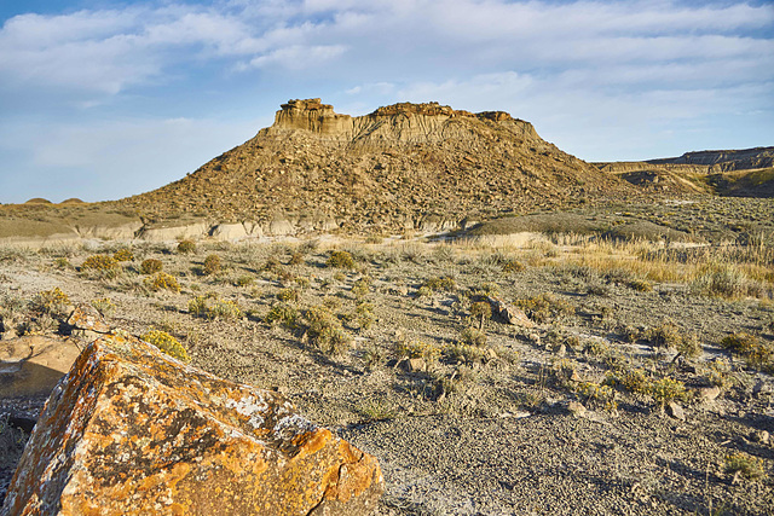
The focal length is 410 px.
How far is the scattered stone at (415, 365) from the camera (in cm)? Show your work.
Edge pixels: (402, 365), (426, 364)
Physical size ≈ 37.4 cm
Size in pixels = √((426 - 402)² + (365 - 364)²) = 24 px
Depth = focal length · physical size / size in pixels = 410 · 37.4 / 24 = 638.9 cm
